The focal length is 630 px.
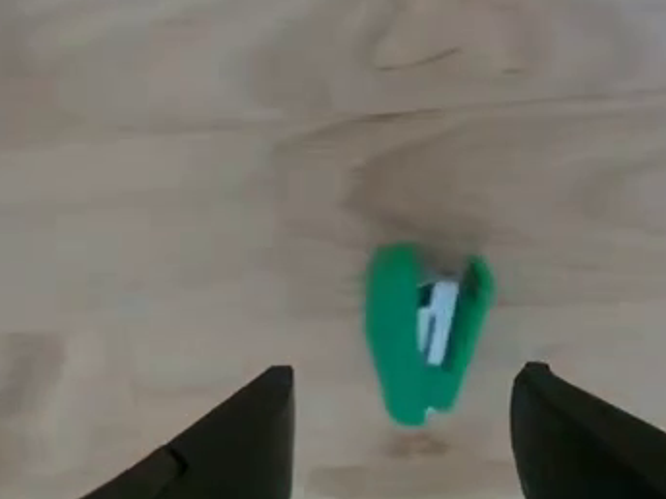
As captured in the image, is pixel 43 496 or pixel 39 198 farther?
pixel 43 496

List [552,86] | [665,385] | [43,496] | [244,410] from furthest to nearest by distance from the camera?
[43,496]
[665,385]
[552,86]
[244,410]

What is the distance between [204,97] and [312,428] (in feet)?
0.290

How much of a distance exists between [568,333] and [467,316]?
0.097 ft

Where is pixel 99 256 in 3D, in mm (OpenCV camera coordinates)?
(-55, 2, 149)

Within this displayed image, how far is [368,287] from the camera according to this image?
14.5cm

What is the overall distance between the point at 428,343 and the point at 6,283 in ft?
0.337

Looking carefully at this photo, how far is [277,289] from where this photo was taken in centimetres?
15.0

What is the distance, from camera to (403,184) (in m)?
0.138

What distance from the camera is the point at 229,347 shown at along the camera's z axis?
0.157 meters

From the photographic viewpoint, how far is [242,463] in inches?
2.80

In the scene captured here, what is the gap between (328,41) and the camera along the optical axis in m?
0.128

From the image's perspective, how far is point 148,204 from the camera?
0.143 metres

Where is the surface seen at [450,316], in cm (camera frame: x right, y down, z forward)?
(2.5, 1.5, 13.6)

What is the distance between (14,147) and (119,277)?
0.120 ft

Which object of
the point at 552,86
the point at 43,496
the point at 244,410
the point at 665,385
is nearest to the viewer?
the point at 244,410

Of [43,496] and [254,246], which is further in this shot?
[43,496]

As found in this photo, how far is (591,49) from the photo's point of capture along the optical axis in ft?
0.410

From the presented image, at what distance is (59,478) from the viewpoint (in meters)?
0.176

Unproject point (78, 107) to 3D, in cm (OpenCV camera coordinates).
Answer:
(-5.4, -3.0, 13.6)

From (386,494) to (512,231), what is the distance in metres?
0.083

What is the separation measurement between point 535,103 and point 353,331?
0.067 meters

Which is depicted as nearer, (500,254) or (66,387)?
(500,254)
